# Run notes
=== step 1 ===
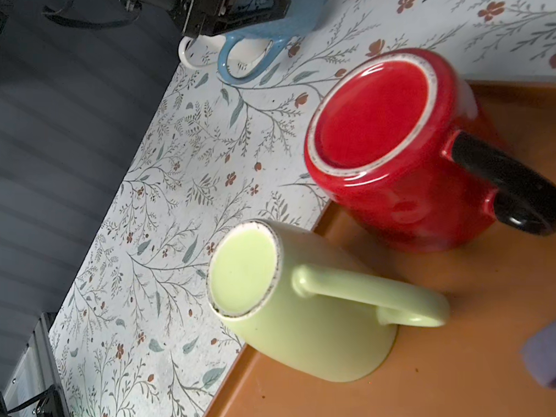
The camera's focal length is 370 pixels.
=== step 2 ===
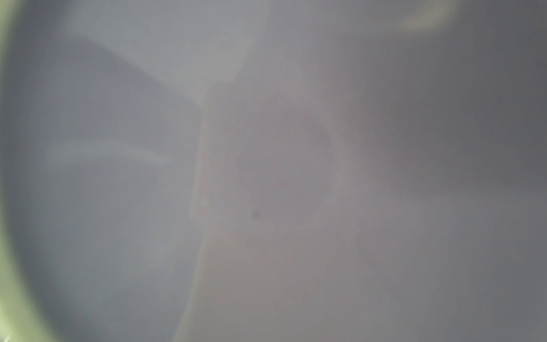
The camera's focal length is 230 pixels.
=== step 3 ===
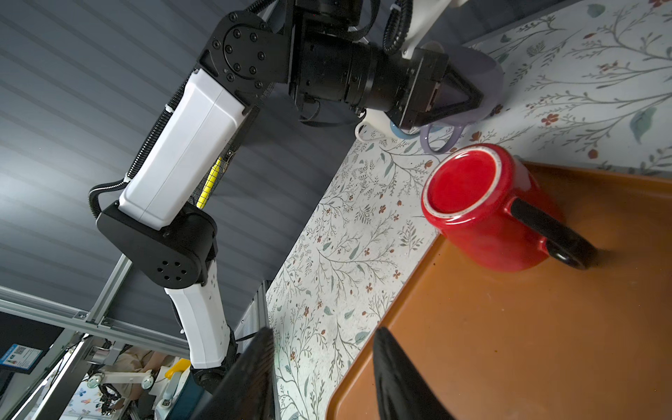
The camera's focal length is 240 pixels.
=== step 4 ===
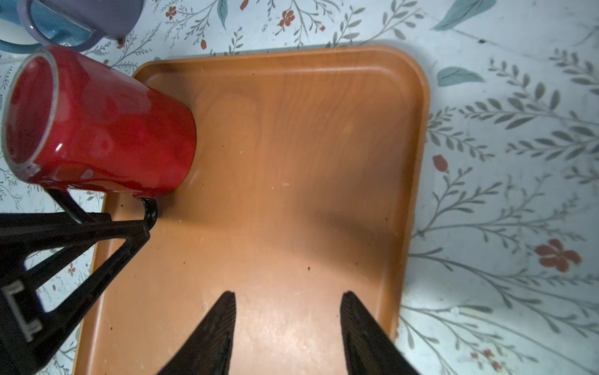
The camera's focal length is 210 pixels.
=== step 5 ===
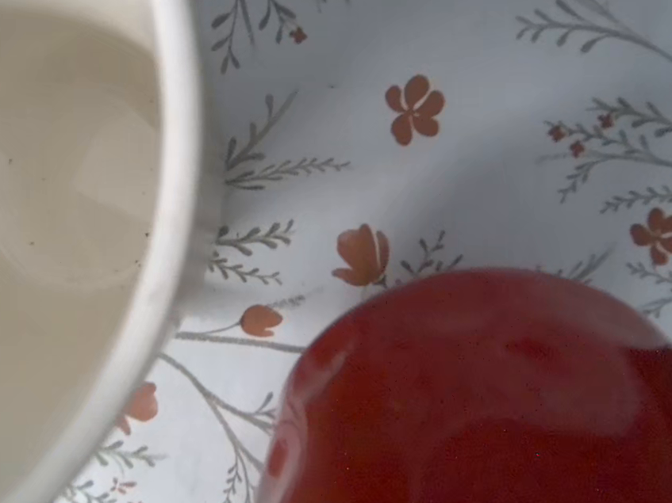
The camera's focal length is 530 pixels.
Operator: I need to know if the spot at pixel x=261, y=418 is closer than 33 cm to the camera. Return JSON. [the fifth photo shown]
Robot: {"value": true}
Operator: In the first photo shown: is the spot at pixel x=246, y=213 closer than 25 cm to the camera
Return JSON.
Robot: {"value": false}
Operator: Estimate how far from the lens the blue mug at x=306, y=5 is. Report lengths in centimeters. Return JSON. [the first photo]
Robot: {"value_cm": 38}
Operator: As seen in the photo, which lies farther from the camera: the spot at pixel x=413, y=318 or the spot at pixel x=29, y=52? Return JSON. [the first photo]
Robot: {"value": "spot at pixel x=29, y=52"}
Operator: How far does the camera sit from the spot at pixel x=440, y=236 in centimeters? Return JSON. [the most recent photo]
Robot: {"value_cm": 15}
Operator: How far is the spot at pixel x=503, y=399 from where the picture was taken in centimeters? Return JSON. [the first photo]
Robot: {"value_cm": 22}
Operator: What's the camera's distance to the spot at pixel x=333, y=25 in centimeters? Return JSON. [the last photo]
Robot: {"value_cm": 14}
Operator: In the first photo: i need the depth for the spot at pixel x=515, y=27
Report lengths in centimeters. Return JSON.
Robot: {"value_cm": 30}
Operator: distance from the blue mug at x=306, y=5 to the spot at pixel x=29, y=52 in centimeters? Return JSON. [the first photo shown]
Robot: {"value_cm": 46}
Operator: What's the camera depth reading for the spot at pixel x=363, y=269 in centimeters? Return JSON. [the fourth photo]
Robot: {"value_cm": 13}
